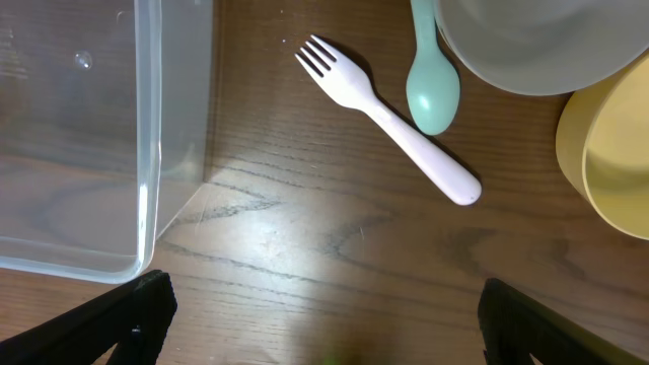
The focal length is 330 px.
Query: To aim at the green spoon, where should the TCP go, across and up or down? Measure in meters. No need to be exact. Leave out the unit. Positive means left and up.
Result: [-0.07, 0.04]
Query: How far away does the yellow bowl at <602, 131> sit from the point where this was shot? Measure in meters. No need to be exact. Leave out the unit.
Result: 0.21
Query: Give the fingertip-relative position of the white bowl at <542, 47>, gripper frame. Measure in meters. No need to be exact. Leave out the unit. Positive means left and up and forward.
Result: [-0.13, 0.06, 0.15]
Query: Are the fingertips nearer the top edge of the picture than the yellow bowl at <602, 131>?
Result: no
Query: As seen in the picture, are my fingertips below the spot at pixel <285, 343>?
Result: no
